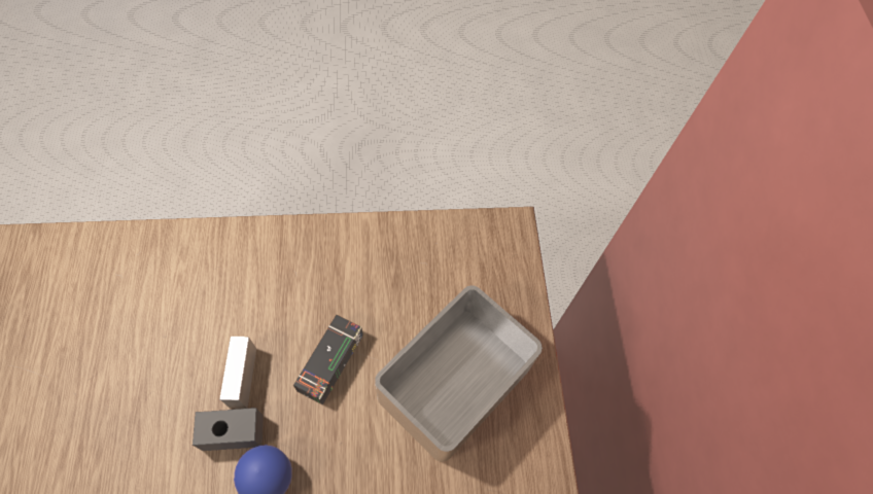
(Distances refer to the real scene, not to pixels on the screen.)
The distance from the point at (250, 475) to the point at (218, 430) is 8.3cm.
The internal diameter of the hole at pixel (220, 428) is 1.7cm.
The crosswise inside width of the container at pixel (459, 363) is 9.7cm.
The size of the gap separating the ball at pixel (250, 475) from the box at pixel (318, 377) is 6.2cm.
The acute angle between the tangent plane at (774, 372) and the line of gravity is 0°.
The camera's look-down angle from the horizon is 63°.
